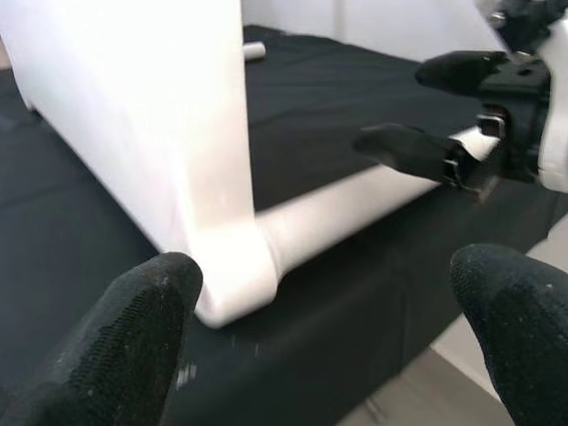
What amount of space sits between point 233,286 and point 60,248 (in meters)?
0.158

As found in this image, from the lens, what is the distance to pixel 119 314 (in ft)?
0.236

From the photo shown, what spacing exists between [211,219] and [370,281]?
0.107m

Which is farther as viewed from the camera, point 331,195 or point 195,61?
point 331,195

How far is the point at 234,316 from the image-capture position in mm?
213

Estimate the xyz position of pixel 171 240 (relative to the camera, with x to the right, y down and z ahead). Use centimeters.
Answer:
(-6.0, 1.5, 22.3)

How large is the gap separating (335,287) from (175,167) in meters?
0.119

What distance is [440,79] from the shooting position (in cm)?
26.3

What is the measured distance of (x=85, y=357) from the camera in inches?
2.50

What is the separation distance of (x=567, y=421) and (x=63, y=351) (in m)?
0.079

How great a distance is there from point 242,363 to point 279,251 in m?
0.061

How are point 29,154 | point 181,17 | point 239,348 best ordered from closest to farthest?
point 181,17
point 239,348
point 29,154

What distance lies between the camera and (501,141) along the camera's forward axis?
0.208 m

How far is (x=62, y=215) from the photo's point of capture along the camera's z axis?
327 mm

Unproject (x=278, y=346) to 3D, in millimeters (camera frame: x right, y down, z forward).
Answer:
(-2, 69, 213)

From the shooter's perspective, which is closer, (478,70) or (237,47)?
(237,47)

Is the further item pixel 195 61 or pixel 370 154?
pixel 370 154

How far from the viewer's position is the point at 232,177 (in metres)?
0.192

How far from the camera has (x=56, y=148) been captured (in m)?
0.431

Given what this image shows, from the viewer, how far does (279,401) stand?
8.63 inches

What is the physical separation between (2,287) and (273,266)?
177 mm

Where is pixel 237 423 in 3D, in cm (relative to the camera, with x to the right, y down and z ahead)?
(-2.3, 10.4, 20.2)

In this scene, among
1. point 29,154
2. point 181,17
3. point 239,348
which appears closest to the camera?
point 181,17
